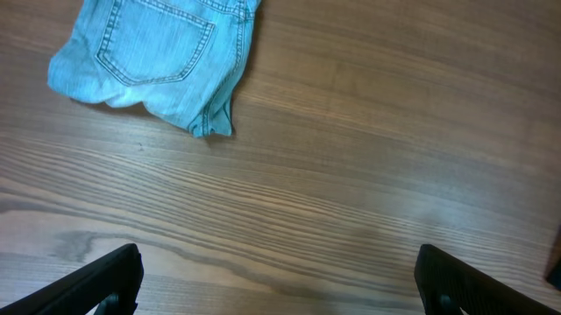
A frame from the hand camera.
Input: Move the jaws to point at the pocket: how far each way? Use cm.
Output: Left 16.8 centimetres, then up 5.2 centimetres
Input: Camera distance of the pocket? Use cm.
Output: 37.9 centimetres
